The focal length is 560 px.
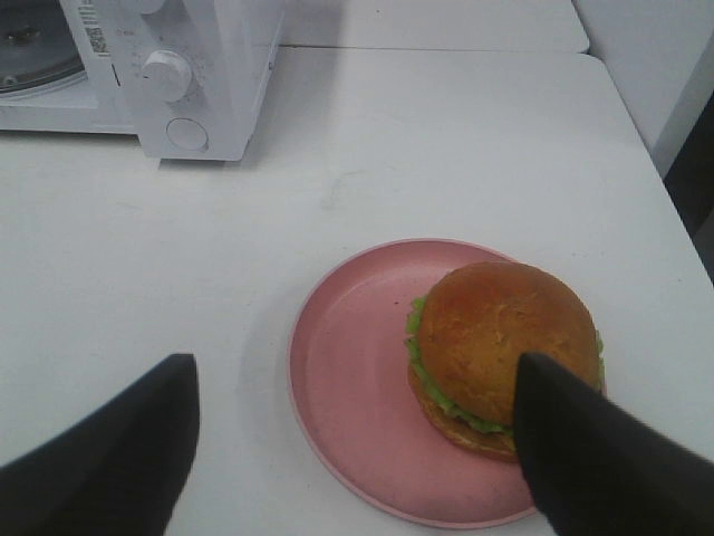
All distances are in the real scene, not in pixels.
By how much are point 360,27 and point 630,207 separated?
0.41 metres

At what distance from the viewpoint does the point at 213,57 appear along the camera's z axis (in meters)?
0.45

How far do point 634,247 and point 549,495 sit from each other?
426 millimetres

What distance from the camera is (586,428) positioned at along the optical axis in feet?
0.29

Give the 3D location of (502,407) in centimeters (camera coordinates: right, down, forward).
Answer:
(7.6, 8.4, 29.4)

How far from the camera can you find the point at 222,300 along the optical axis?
436 millimetres

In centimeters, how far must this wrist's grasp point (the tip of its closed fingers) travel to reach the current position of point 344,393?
26.6

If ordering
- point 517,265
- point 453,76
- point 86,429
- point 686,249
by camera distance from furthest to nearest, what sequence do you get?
point 453,76
point 686,249
point 517,265
point 86,429

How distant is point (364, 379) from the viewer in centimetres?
38.5

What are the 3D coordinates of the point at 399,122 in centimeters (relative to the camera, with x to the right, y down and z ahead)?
(4.5, -13.2, 59.4)

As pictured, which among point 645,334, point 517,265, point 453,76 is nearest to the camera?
point 517,265

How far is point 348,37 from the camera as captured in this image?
712 mm

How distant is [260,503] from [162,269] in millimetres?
208

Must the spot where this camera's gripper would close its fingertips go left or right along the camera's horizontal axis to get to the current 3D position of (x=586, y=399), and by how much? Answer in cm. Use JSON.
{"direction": "right", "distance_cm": 3.9}

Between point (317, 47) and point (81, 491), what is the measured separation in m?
0.69

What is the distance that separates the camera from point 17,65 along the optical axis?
1.799 feet

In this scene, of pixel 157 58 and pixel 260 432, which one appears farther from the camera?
pixel 157 58

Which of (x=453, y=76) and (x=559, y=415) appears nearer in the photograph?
(x=559, y=415)

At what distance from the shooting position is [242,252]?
470mm

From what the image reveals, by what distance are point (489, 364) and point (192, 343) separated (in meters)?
0.22

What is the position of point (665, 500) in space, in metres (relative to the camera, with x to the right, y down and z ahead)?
(0.038, 0.031, 0.069)

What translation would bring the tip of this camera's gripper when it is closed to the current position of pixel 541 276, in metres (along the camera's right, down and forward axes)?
(0.108, -0.014, 0.208)

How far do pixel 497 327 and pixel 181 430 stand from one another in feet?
0.73

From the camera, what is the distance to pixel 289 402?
37.9 cm

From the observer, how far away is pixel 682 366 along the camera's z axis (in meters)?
0.40

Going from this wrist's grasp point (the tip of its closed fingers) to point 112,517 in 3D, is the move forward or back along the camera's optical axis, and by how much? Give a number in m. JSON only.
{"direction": "back", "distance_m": 0.042}
